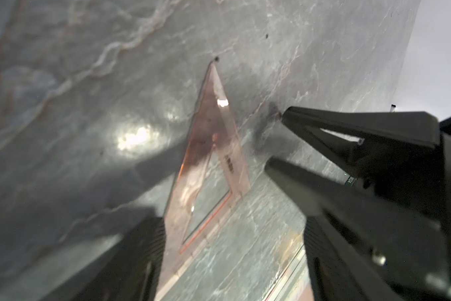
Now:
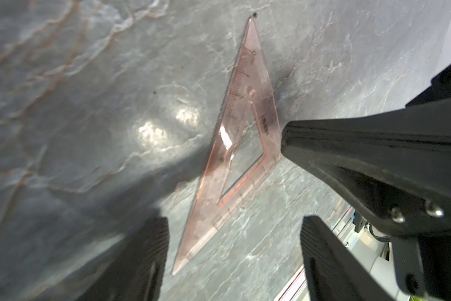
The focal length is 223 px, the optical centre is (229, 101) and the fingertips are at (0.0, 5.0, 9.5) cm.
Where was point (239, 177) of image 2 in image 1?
[203, 219]
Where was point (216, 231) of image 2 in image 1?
[178, 277]
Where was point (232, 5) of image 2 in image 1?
[192, 53]
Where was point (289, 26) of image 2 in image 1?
[254, 64]
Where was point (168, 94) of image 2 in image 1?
[118, 152]
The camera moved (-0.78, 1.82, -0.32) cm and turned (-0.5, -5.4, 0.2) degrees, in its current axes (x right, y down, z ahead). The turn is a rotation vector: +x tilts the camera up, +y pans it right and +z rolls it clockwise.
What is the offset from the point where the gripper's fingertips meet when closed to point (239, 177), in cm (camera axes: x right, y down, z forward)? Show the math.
Match in image 1: (203, 219)
Lens distortion: small
Without the rotation = (203, 219) rotated by (0.5, 5.4, -0.2) degrees = (225, 216)
Shift in y = 216 - 177 = 39 px
Pixels from centre = 216 - 101 = 115 px
Depth = (focal length * move down - pixels from centre * move ahead) / shift = (223 * 1.82 - 115 * (-0.32)) / 39 = (405.86 - (-36.8)) / 39 = 442.66 / 39 = 11.4 cm
Right of the camera ~ 0.5 cm
Down from the camera ~ 3.6 cm
Offset = (right, down, depth) - fingertips = (0.5, 3.6, 11.4) - (0.0, 5.0, 9.5) = (0.5, -1.4, 1.9) cm
Is that point where the fingertips would close? no
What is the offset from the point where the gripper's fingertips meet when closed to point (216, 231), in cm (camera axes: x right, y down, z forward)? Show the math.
Match in image 1: (178, 277)
Lens distortion: small
Without the rotation = (178, 277) rotated by (0.5, 5.4, -0.2) degrees = (201, 271)
Shift in y = 271 - 231 = 40 px
Pixels from centre = 271 - 101 = 170 px
Depth = (focal length * move down - pixels from centre * move ahead) / shift = (223 * 1.82 - 170 * (-0.32)) / 40 = (405.86 - (-54.4)) / 40 = 460.26 / 40 = 11.5 cm
Right of the camera ~ -0.7 cm
Down from the camera ~ 6.3 cm
Offset = (right, down, depth) - fingertips = (-0.7, 6.3, 11.5) - (0.0, 5.0, 9.5) = (-0.7, 1.3, 2.0) cm
Is that point where the fingertips would close? no
